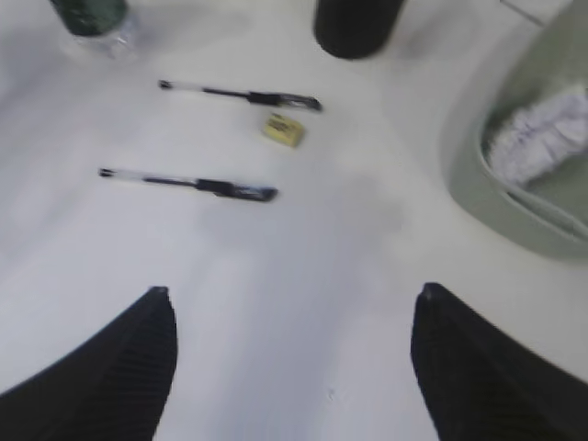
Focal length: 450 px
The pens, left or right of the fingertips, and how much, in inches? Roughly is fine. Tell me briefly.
Something like 3 in left.

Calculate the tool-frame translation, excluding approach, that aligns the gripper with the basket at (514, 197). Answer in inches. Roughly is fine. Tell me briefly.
Shift 6 in right and 2 in down.

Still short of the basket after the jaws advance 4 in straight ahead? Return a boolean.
True

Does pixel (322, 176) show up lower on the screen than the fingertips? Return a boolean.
False.

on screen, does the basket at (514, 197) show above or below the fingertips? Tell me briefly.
The basket at (514, 197) appears above the fingertips in the picture.

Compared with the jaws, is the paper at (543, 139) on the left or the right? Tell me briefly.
The paper? right.

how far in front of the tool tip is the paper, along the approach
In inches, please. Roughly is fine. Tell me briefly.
Roughly 10 in ahead of the tips.

